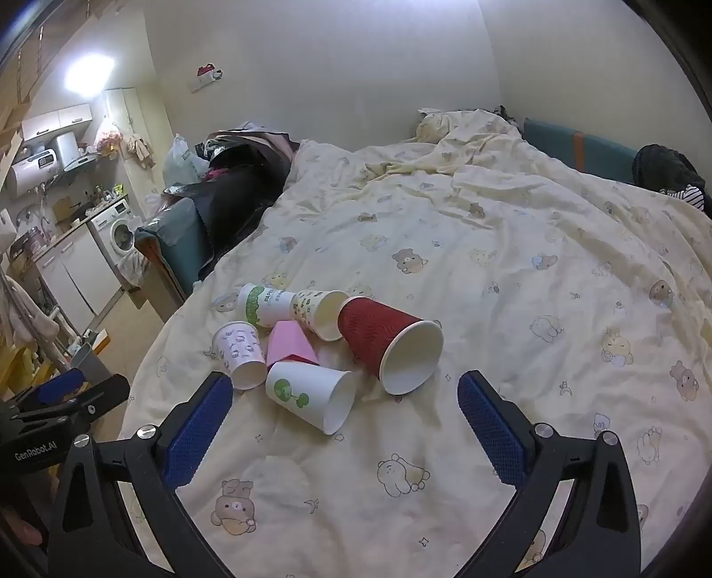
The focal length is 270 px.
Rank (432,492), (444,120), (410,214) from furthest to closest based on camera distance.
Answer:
(444,120), (410,214), (432,492)

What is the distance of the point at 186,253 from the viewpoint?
544 mm

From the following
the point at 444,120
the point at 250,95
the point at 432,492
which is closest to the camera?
the point at 432,492

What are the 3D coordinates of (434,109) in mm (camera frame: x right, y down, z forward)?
(515, -1067, 1241)

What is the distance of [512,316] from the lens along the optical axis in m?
0.317

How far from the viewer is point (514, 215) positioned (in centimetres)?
51.3

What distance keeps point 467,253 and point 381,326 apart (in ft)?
0.887

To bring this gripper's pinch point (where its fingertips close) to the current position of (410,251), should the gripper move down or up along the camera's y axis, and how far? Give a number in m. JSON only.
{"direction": "up", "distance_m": 0.118}

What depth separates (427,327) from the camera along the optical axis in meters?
0.272

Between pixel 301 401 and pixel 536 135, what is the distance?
1.503 m

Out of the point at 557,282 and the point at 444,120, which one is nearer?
the point at 557,282

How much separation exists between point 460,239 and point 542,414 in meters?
0.367

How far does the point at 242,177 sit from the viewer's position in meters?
0.882

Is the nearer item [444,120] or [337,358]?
[337,358]

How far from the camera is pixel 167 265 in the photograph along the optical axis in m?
0.497

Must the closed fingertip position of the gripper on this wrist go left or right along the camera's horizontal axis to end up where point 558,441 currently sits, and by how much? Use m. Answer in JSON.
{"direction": "right", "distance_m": 0.061}

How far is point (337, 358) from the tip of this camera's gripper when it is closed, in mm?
229

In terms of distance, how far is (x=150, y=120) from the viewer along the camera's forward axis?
2163mm

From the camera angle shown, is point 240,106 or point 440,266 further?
point 240,106

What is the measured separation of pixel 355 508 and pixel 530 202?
0.727 m

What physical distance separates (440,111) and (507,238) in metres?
1.211

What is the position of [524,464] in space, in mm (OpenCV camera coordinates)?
(50, 47, 53)

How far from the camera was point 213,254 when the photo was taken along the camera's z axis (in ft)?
2.048

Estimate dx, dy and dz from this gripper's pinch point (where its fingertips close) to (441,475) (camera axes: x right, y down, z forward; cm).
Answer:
(9.0, 13.3, 7.8)

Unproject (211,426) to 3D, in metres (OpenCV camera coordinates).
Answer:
(-0.055, 0.054, 0.095)

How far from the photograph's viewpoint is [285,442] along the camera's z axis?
26.9cm

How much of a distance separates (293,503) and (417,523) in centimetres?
12.1
